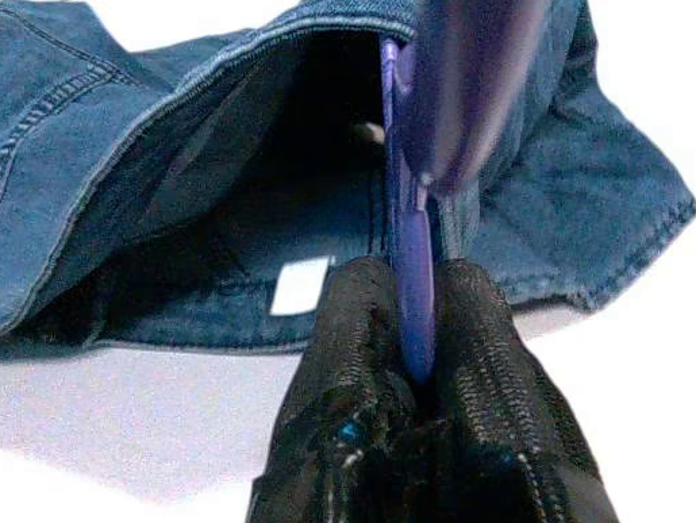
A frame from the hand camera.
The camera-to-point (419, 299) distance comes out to 7 centimeters.
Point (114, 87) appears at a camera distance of 28 centimeters.
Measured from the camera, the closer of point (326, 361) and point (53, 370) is point (326, 361).
